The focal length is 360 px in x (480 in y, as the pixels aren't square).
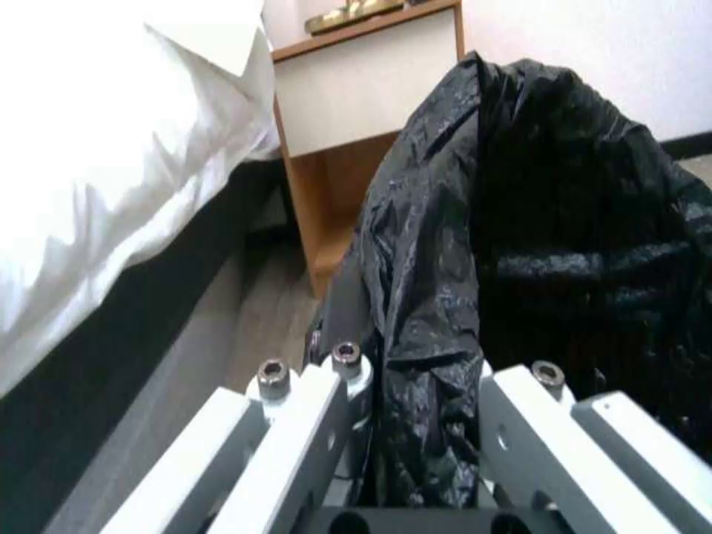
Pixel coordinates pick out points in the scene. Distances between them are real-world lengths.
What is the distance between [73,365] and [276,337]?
0.483 m

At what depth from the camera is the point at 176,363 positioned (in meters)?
0.495

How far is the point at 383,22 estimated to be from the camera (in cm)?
65.3

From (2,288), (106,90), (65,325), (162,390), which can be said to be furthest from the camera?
(162,390)

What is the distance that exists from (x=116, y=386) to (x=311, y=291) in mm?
542

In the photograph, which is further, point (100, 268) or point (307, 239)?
point (307, 239)

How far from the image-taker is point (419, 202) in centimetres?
13.5

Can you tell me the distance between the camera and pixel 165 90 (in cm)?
43.7

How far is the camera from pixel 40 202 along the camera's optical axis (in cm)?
27.7

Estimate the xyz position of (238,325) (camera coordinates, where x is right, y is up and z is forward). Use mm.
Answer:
(-289, -101, 877)

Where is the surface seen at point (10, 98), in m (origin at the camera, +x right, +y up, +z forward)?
(-0.267, 0.100, 0.276)

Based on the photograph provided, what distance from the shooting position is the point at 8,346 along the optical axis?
0.250 meters

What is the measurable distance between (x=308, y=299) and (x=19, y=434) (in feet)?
2.040

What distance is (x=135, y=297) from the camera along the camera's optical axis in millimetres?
419

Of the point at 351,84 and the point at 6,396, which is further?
the point at 351,84

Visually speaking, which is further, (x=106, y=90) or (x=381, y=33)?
(x=381, y=33)

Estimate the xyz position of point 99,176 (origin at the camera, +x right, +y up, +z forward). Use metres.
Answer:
(-0.240, 0.065, 0.332)

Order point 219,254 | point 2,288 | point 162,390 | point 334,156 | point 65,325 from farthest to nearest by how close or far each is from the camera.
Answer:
point 334,156 > point 219,254 > point 162,390 > point 65,325 > point 2,288

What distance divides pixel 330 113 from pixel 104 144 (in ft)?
1.467

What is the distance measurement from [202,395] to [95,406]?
21.2 centimetres

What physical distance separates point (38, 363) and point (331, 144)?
55.4 cm

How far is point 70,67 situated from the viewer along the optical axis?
32.9 cm

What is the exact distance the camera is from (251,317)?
892 mm
